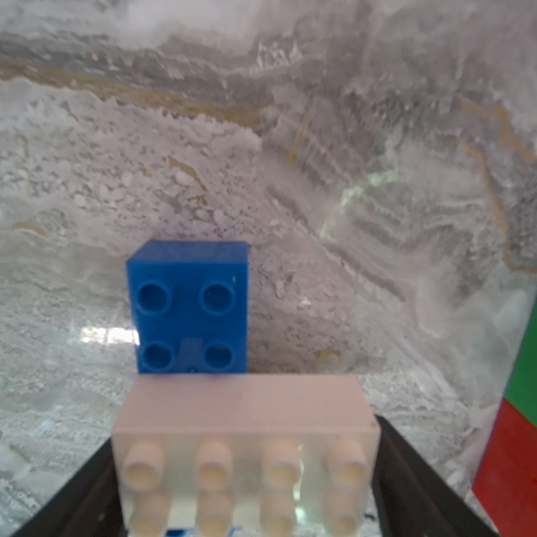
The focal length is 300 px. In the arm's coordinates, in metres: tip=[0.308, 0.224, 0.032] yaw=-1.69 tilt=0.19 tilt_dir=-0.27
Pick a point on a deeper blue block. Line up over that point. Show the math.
Deeper blue block: pixel (187, 278)
Going straight down, the gripper lands at: (252, 390)
Offset right in the picture ≈ -0.018 m
Offset up in the picture ≈ 0.049 m
Picture right, in the arm's axes = (cos(yaw), sin(yaw)) = (cos(-1.69), sin(-1.69)) = (-0.119, -0.993)
Picture up, in the arm's axes = (-sin(yaw), cos(yaw)) = (0.993, -0.119)
Move = offset right * picture right + offset up * picture up = -0.018 * (-0.119, -0.993) + 0.049 * (0.993, -0.119) = (0.051, 0.012) m
Goal = tip + move = (0.308, 0.224) + (0.051, 0.012) = (0.359, 0.236) m
Distance to move = sqrt(0.051^2 + 0.012^2) = 0.052 m
Lined up already (within 0.02 m)? 0.052 >= 0.02, so no
